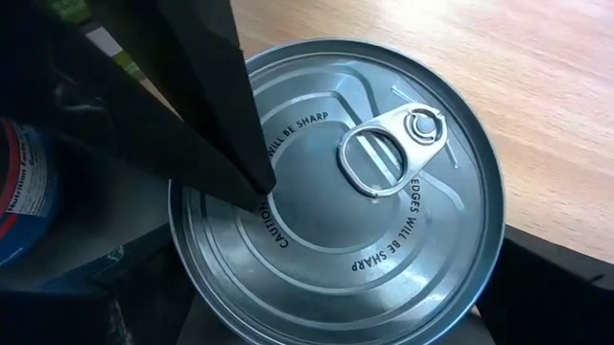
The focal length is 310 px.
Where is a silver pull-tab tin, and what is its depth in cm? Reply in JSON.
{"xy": [413, 125], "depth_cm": 8.3}
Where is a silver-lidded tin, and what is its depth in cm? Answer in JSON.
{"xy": [355, 264], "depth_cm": 7.6}
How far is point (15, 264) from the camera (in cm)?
10.9
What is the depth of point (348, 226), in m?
0.079
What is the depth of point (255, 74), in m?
0.086
